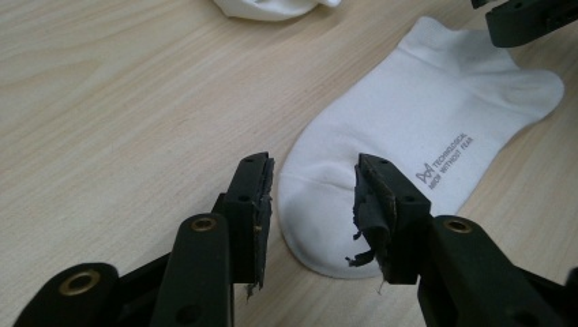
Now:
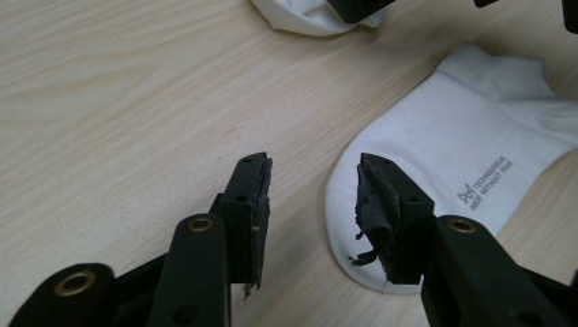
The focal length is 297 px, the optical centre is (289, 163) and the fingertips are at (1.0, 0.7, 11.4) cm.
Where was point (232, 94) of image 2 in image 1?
[183, 85]
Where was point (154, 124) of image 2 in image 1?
[100, 121]
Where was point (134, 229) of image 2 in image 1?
[79, 230]
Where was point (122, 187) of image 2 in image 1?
[66, 187]
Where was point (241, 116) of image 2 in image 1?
[193, 107]
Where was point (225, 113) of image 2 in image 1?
[176, 105]
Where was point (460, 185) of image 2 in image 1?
[418, 165]
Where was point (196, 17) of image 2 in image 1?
[145, 6]
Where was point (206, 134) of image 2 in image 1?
[155, 127]
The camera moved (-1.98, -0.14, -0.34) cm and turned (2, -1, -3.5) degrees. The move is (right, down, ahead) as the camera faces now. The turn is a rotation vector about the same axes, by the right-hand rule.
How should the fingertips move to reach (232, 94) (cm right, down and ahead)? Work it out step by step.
Same point in image 1: (183, 85)
Lens distortion: small
With the camera's turn undone = (183, 85) rotated by (-2, 1, 3.5) degrees = (194, 90)
Parallax in x = 194 - 232 = -38 px
Pixels from centre = 194 - 289 = -95 px
Depth = (focal length × move right - pixels from centre × move ahead) / parallax = (297 × (-1.98) - (-95) × (-0.34)) / (-38) = (-588.06 - 32.3) / (-38) = -620.36 / (-38) = 16.3 cm
Right of the camera = (x - centre x) × depth / focal length = (232 - 289) × 16.3 / 297 = -3.1 cm
Down from the camera = (y - centre y) × depth / focal length = (94 - 163) × 16.3 / 297 = -3.8 cm
Offset = (right, down, depth) - fingertips = (-3.1, -3.8, 16.3) - (1.0, 0.7, 11.4) = (-4.1, -4.5, 4.9) cm
Is that point where the fingertips would close? no
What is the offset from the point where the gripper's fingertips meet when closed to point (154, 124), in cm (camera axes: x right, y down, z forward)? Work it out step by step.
Same point in image 1: (100, 121)
Lens distortion: small
With the camera's turn undone = (100, 121) rotated by (-2, 1, 3.5) degrees = (111, 121)
Parallax in x = 111 - 154 = -43 px
Pixels from centre = 111 - 289 = -178 px
Depth = (focal length × move right - pixels from centre × move ahead) / parallax = (297 × (-1.98) - (-178) × (-0.34)) / (-43) = (-588.06 - 60.52) / (-43) = -648.58 / (-43) = 15.1 cm
Right of the camera = (x - centre x) × depth / focal length = (154 - 289) × 15.1 / 297 = -6.9 cm
Down from the camera = (y - centre y) × depth / focal length = (124 - 163) × 15.1 / 297 = -2.0 cm
Offset = (right, down, depth) - fingertips = (-6.9, -2.0, 15.1) - (1.0, 0.7, 11.4) = (-7.9, -2.7, 3.7) cm
Is that point where the fingertips would close? no
